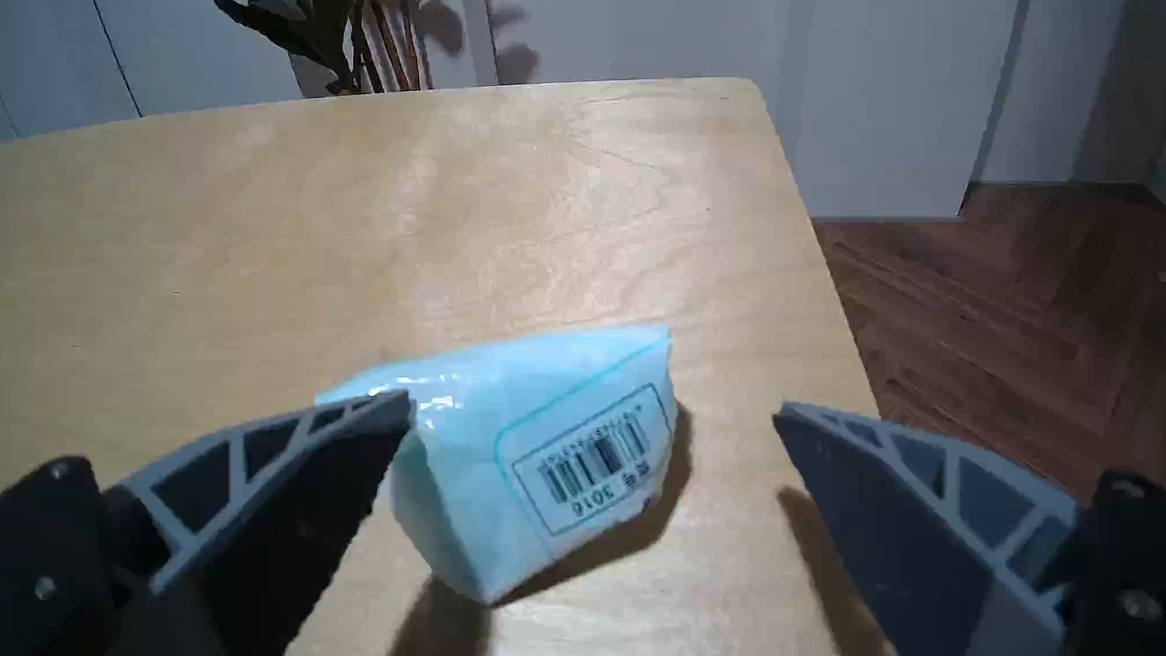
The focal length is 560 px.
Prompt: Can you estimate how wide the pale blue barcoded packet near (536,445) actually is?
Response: Probably around 51 millimetres.

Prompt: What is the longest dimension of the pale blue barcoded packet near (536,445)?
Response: Maybe 75 millimetres.

